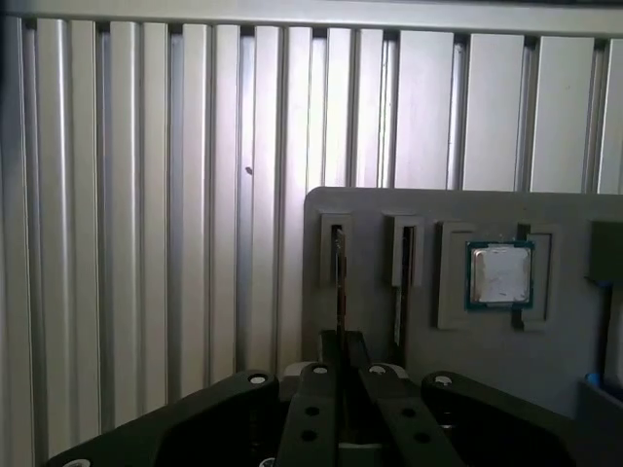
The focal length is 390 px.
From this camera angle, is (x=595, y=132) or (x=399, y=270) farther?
(x=595, y=132)

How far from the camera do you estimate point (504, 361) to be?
0.216 metres

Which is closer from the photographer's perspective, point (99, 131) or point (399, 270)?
point (399, 270)

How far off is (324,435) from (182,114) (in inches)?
7.32

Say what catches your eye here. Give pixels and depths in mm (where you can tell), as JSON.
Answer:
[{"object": "processor chip", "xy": [501, 275], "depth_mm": 200}, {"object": "grey holder plate", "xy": [370, 204], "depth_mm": 208}, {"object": "ram", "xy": [340, 277]}]

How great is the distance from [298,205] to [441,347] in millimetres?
113

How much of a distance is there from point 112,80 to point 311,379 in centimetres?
19.4

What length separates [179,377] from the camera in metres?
0.223

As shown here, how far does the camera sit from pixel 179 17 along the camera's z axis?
0.207 m

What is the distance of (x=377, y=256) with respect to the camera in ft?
0.688

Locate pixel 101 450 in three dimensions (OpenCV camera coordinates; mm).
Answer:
(-43, 43, 77)

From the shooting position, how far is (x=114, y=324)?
22.0 centimetres

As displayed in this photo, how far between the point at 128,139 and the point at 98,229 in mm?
53

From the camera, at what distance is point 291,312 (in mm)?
220

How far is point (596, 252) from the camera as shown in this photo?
0.206 metres

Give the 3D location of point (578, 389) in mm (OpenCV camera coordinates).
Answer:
(152, 87, 218)

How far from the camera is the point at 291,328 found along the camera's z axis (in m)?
0.220

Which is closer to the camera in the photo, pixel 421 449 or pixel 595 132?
pixel 421 449
